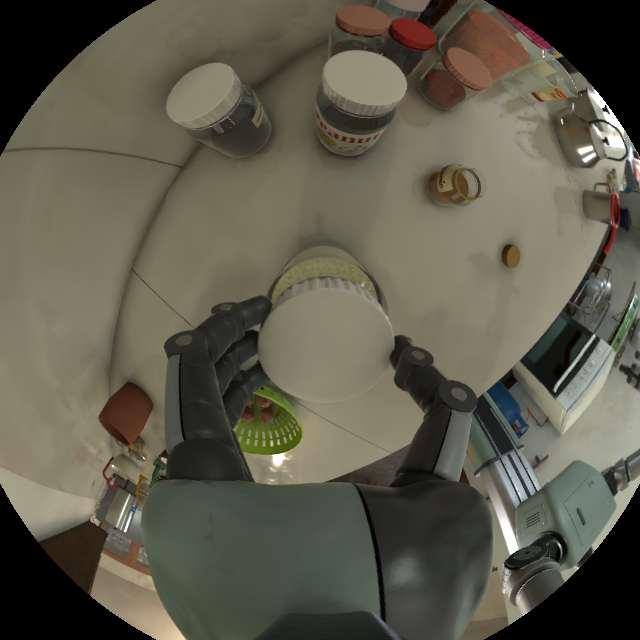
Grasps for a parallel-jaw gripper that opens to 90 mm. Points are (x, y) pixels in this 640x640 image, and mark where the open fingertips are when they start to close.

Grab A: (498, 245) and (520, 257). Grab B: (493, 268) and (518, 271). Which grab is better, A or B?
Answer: A

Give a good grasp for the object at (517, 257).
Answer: [[505, 272], [512, 238]]

